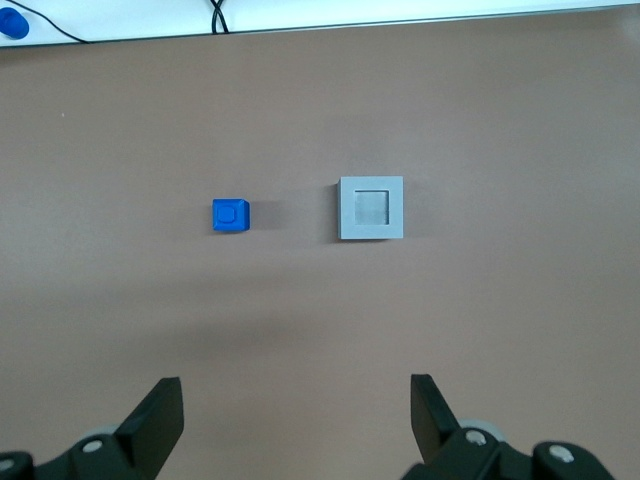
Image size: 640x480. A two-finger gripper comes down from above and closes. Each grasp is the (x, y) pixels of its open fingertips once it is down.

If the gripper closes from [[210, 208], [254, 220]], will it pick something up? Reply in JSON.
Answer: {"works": true}

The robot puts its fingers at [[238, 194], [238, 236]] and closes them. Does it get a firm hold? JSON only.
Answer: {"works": true}

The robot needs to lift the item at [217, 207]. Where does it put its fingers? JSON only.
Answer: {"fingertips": [[210, 215], [255, 215]]}

